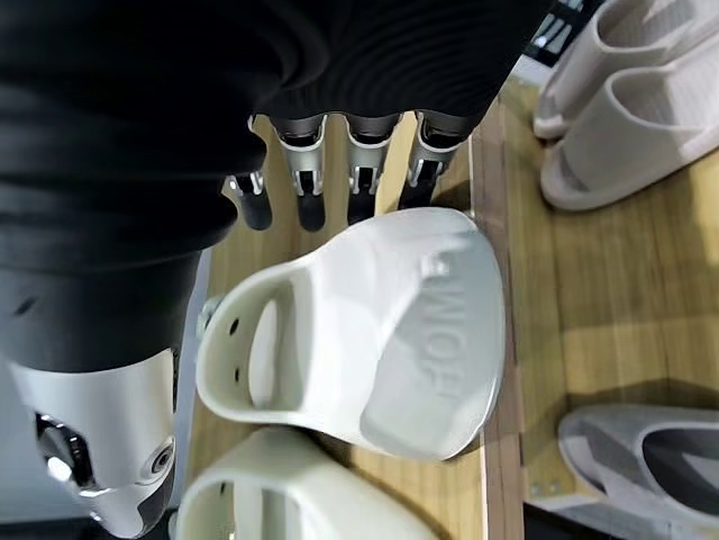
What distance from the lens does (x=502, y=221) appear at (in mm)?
155

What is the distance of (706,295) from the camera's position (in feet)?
0.986

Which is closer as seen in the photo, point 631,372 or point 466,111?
point 466,111

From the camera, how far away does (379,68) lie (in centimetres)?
6.8

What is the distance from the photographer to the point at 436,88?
2.96 inches

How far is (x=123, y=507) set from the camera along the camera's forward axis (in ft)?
0.244

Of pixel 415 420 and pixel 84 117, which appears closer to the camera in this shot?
pixel 84 117

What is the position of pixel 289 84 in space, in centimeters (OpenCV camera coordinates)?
(-0.9, -3.5, 6.2)

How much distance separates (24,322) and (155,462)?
39 mm

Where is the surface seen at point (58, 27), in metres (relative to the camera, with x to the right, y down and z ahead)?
(-0.030, -0.028, 0.037)

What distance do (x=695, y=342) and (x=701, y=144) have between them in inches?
6.47

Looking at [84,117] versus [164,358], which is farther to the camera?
[164,358]

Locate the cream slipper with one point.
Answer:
[371, 331]

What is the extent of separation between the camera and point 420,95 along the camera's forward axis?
3.03 inches

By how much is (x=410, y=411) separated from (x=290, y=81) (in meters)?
0.087

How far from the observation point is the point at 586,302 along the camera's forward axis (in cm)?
37.5

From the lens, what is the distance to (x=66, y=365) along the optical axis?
2.27 inches

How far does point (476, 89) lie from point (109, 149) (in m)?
0.072
